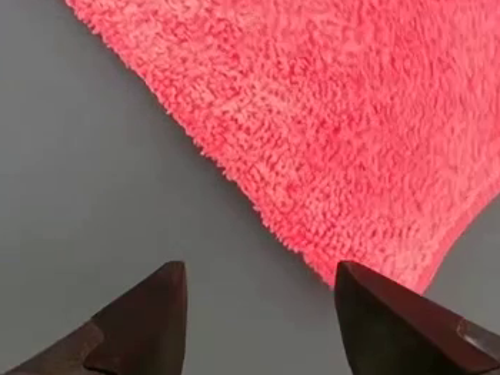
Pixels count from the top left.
fingertip approach offset of the towel at pixel (377, 72): 5.7 cm
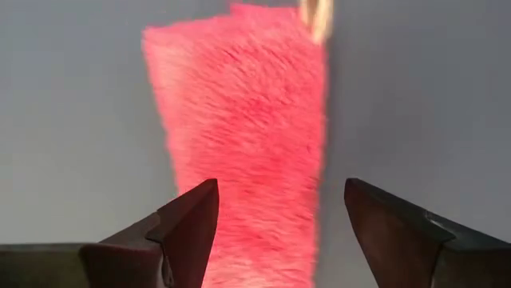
fingertip approach offset of the compact fuzzy pink roll at pixel (236, 63): 4.1 cm
